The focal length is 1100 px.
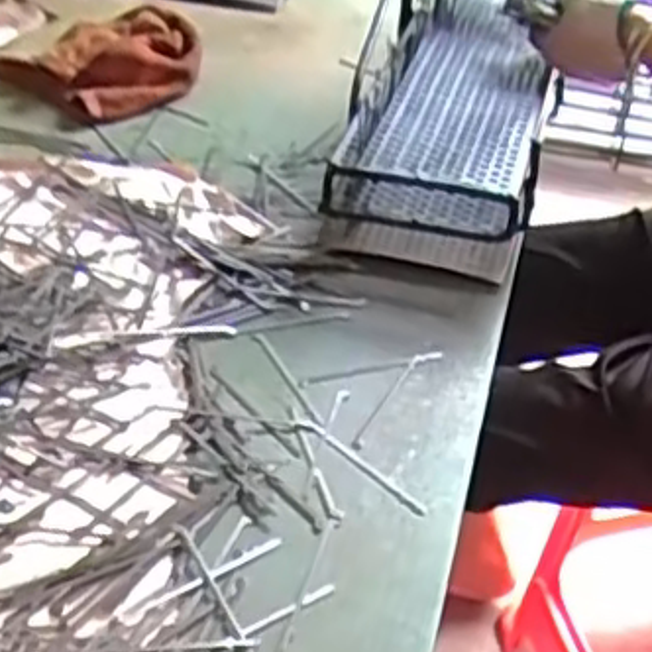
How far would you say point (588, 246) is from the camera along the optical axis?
3.626ft

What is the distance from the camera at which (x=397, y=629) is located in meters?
0.59

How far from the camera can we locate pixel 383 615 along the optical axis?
60.4 cm

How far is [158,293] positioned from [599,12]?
46.8 centimetres

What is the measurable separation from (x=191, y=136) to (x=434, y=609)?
62.6cm

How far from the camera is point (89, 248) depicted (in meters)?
0.90

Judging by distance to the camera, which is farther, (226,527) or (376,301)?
(376,301)

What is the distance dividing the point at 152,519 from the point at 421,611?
0.561ft

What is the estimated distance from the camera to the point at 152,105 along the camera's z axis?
1134 mm

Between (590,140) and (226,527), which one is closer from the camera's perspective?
(226,527)

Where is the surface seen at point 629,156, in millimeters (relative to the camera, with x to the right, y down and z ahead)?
(717, -396, 2661)

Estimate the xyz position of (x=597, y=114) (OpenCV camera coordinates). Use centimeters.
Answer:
(59.8, -45.9, 248.7)

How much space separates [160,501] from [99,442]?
70 mm

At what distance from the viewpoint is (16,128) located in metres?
1.07

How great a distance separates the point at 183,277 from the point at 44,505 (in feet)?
0.85

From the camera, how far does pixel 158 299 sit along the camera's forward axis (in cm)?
83.7

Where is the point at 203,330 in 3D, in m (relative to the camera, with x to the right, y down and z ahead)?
(-0.090, 0.004, 0.814)

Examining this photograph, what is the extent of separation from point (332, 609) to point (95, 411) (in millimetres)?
229

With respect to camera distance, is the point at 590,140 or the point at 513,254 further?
the point at 590,140

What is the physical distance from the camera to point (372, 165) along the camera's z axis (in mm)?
872

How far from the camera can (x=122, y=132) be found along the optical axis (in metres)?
1.09

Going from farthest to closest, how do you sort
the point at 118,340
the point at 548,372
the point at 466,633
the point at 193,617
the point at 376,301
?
the point at 466,633
the point at 548,372
the point at 376,301
the point at 118,340
the point at 193,617

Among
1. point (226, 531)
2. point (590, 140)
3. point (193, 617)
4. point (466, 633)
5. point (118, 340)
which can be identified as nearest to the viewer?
point (193, 617)
